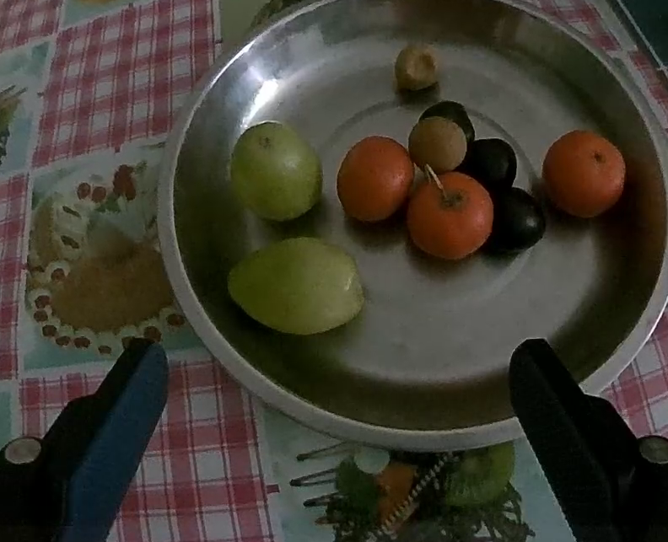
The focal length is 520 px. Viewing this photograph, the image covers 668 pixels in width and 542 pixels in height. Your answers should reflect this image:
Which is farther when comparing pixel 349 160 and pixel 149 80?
pixel 149 80

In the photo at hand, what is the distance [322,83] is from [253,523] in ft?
0.710

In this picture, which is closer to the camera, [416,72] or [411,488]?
[411,488]

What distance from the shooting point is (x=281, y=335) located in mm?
213

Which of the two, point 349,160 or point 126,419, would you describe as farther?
point 349,160

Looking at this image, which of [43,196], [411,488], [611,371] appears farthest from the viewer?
[43,196]

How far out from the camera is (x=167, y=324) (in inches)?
9.02

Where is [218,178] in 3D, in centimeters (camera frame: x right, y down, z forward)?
(-5.5, -4.3, 23.9)

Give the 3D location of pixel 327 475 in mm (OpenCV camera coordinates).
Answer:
(-3, 82, 196)

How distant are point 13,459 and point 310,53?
0.245 meters

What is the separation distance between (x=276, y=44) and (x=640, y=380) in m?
0.241

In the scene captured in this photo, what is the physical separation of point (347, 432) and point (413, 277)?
80 mm

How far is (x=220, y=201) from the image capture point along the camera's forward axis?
235 mm

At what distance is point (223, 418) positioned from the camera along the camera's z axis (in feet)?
0.691

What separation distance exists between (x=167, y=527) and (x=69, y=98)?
0.838 feet

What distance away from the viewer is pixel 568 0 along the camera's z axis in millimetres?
277

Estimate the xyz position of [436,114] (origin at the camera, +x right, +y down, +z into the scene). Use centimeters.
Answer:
(4.8, -7.3, 23.0)

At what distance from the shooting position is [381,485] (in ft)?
0.631

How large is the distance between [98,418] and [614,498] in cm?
8.6

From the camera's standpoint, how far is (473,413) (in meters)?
0.182

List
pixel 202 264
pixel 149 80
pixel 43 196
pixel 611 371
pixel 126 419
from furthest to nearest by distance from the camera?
pixel 149 80, pixel 43 196, pixel 202 264, pixel 611 371, pixel 126 419

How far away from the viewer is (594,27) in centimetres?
26.8

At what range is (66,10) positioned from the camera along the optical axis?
0.318 m
